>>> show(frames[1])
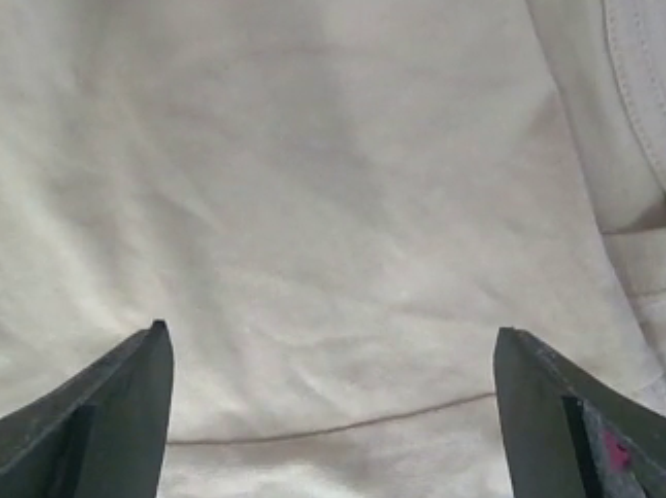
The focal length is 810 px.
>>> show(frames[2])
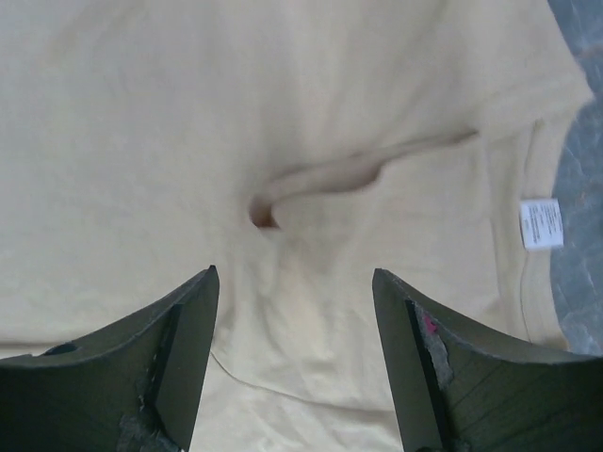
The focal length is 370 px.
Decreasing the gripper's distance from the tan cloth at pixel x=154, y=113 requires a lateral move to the left.
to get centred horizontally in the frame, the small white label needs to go left.
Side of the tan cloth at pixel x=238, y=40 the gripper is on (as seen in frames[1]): right
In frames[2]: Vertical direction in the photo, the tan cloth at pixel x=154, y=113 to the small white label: down.
